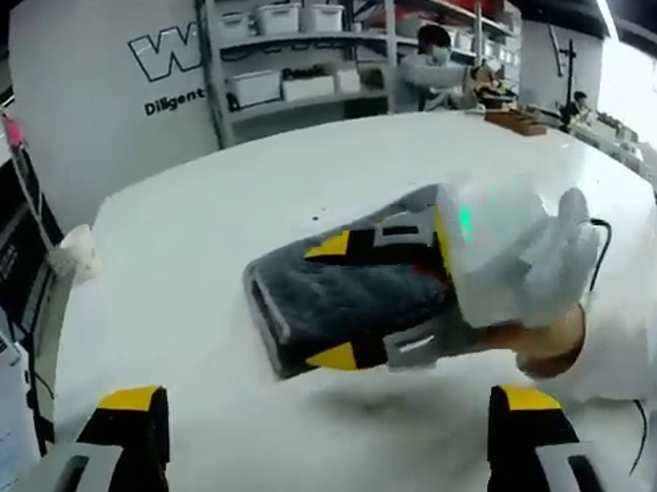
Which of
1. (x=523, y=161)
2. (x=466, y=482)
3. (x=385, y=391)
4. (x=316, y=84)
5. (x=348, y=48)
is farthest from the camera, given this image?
(x=348, y=48)

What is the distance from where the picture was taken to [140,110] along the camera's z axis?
1.774 meters

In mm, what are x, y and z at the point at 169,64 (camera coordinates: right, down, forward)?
(-1312, -1557, 1713)

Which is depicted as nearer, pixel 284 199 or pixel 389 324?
pixel 389 324

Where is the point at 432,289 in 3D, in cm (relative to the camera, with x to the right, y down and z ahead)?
(11.3, 4.6, 29.1)

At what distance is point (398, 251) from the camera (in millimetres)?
201

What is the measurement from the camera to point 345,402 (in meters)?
0.222

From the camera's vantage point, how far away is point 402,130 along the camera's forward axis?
915 mm

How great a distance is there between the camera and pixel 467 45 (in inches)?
97.28

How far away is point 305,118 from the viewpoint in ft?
8.595

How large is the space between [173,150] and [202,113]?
416 mm

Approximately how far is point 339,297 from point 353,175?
0.380 meters

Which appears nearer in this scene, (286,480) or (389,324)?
(286,480)

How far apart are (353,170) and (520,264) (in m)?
0.553

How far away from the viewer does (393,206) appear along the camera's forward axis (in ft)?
1.418

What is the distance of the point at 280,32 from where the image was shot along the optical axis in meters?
1.565

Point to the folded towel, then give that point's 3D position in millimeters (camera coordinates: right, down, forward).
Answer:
(355, 297), at (27, 52, 280)

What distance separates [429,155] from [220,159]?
60.1 centimetres
